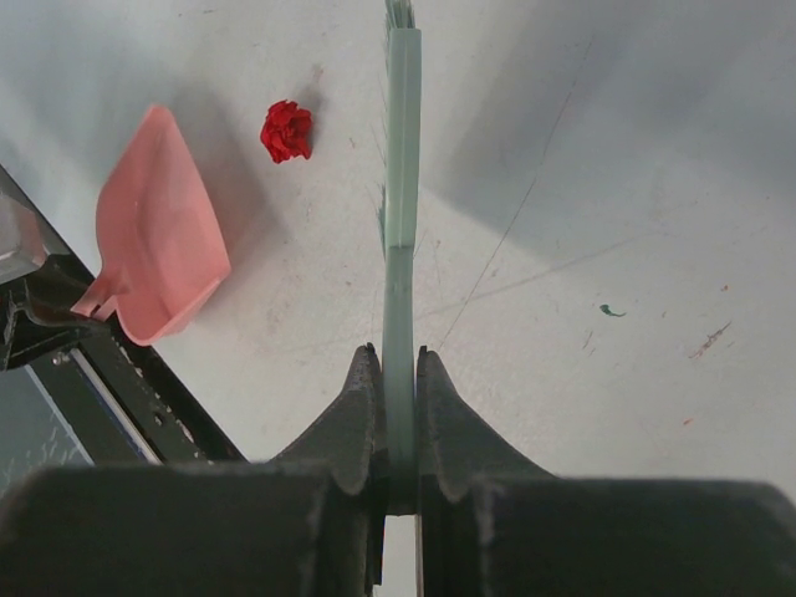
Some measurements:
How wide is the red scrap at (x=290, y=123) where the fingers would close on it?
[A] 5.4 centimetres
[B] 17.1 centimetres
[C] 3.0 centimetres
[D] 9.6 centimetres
C
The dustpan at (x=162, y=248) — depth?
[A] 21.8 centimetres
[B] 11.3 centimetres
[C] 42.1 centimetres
C
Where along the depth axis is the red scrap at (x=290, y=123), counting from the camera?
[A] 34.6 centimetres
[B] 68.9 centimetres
A
